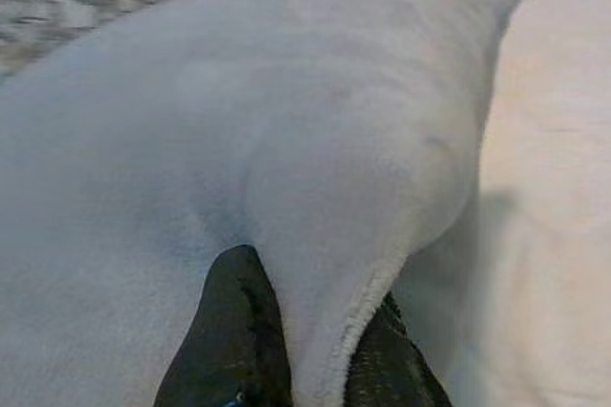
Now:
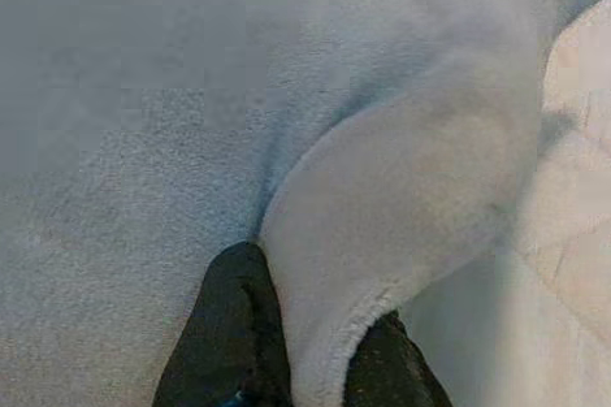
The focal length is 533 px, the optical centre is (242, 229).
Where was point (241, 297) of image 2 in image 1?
on the gripper
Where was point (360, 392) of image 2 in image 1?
on the gripper
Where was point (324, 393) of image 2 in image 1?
on the gripper
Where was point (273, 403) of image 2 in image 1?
on the gripper
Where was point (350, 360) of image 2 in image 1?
on the gripper
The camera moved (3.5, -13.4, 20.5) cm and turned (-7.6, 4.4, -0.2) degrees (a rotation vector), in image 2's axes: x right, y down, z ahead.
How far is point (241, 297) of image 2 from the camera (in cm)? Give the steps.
Match in image 1: it moves with the camera, so can't triangulate
Estimated depth ≈ 7.2 cm
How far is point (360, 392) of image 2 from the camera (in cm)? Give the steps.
Match in image 1: it moves with the camera, so can't triangulate
Estimated depth ≈ 6.0 cm
